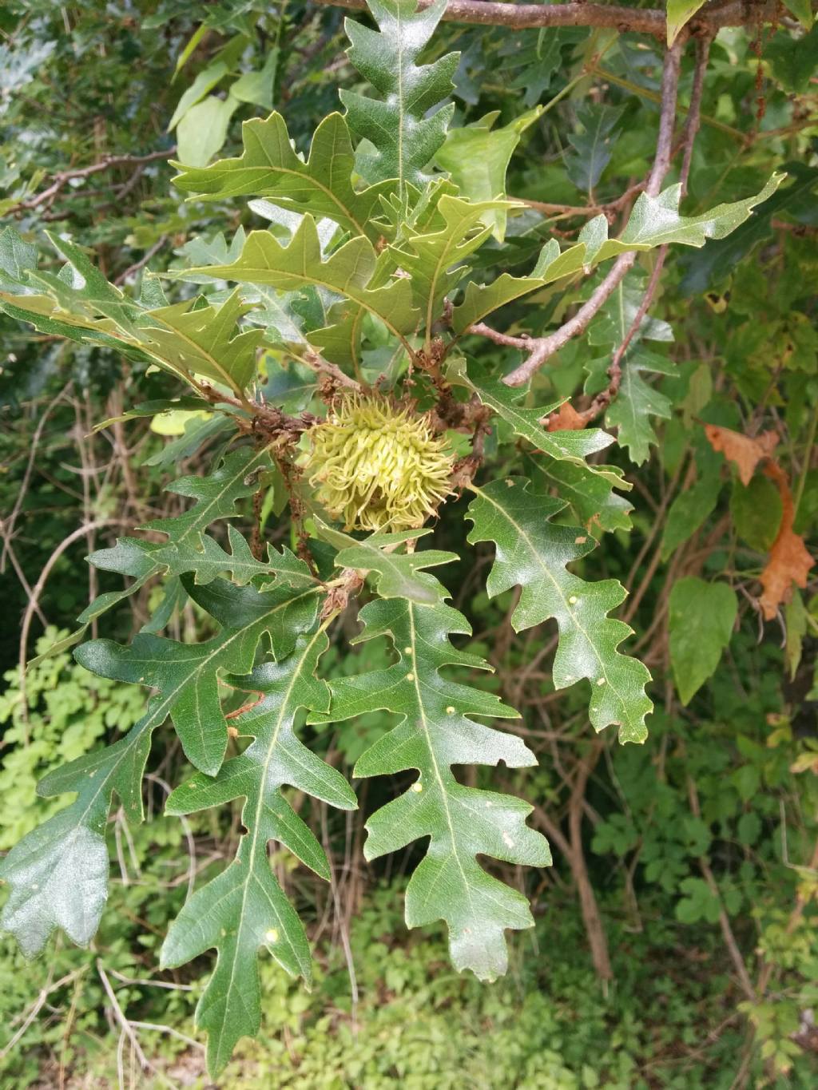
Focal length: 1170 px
(1) Is the dried brown leaf at pixel 742,448 nearer the camera than the green acorn, or is it the reverse? Answer in JSON.
Solution: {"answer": "green acorn"}
(2) I'm about to grab the green acorn. How wide is it? Give it in cm. Answer in JSON.
Solution: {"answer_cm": 3.7}
